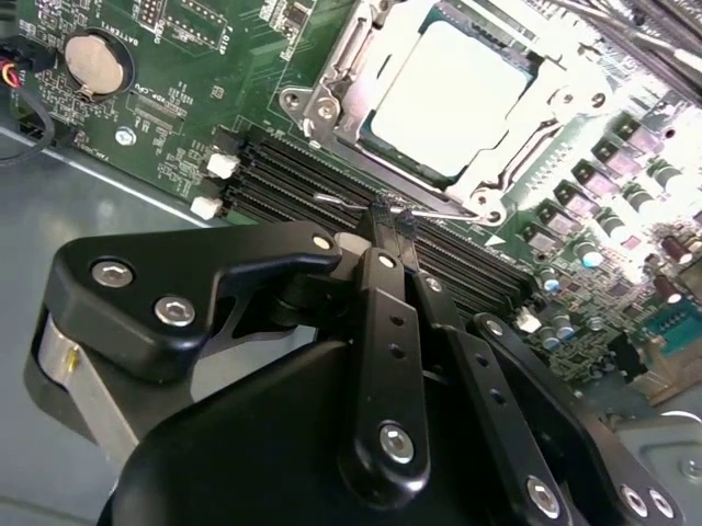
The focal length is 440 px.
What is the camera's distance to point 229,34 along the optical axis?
0.147m

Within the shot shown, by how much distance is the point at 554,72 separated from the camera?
142 mm

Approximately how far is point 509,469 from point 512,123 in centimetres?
12.3

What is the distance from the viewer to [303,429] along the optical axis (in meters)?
0.066

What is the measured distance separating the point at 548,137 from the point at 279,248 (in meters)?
0.111

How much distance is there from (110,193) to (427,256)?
0.134m

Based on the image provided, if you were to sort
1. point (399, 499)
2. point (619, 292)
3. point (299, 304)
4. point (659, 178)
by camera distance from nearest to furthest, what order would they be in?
point (399, 499), point (299, 304), point (659, 178), point (619, 292)

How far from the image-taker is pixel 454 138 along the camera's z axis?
0.511ft

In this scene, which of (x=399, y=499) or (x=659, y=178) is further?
(x=659, y=178)

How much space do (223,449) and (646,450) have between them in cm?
19.0

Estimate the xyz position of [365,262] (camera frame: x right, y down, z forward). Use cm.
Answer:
(0.4, 0.0, 11.4)

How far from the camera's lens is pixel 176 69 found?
155 millimetres

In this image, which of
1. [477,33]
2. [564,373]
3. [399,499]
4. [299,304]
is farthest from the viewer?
[564,373]

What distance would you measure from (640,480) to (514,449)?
0.108ft

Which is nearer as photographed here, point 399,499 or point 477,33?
point 399,499

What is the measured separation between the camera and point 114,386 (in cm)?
6.7

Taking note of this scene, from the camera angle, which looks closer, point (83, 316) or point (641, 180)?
point (83, 316)

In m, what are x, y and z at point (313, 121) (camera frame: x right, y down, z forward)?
(-0.013, -0.051, 0.159)

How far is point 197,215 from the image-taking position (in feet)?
0.611

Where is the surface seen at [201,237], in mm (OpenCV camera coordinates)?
(-31, -5, 92)

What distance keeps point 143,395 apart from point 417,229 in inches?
5.35

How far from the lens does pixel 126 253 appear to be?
78 millimetres

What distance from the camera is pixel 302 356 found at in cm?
8.1
